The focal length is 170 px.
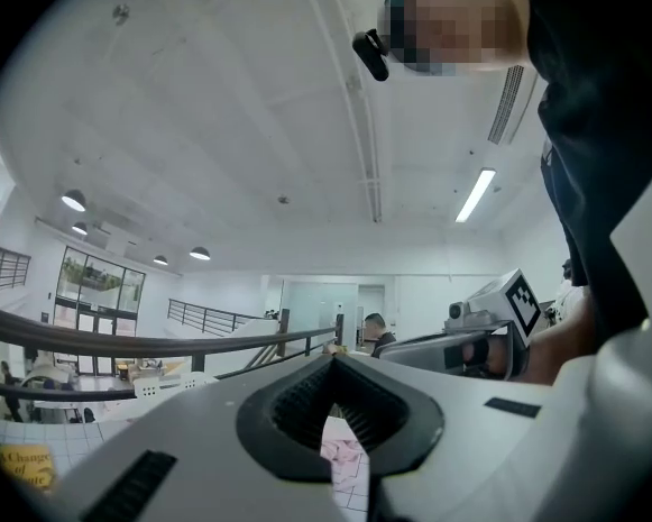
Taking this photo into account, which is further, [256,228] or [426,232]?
[256,228]

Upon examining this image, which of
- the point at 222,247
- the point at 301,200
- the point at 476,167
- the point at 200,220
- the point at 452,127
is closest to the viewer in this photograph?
the point at 452,127

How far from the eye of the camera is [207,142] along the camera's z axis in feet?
7.02

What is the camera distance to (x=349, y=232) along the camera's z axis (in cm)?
387.9

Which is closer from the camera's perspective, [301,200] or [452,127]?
[452,127]

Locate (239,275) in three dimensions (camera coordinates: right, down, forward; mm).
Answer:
(-2634, 435, 4837)

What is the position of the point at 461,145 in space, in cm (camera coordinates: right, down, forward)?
(185.3, -161.4, 168.5)

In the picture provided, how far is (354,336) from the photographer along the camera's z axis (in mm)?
4979

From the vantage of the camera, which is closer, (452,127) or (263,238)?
(452,127)

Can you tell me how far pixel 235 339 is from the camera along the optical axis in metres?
0.89

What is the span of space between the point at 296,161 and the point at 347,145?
2.870ft

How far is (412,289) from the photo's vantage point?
10.362 ft

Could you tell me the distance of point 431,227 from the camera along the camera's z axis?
3.36 m

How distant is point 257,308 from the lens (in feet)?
14.58

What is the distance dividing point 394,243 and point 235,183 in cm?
361.1

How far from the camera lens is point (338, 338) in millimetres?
3212

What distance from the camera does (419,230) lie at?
3426 millimetres

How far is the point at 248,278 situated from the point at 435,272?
189.96 inches

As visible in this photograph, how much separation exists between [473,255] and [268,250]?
4.89 metres

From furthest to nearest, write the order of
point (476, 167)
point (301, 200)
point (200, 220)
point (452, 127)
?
point (200, 220), point (301, 200), point (476, 167), point (452, 127)

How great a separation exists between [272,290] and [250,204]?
10.615 ft

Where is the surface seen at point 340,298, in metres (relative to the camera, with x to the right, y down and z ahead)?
(0.475, 1.212, 5.417)

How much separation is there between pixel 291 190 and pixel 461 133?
3.05 meters
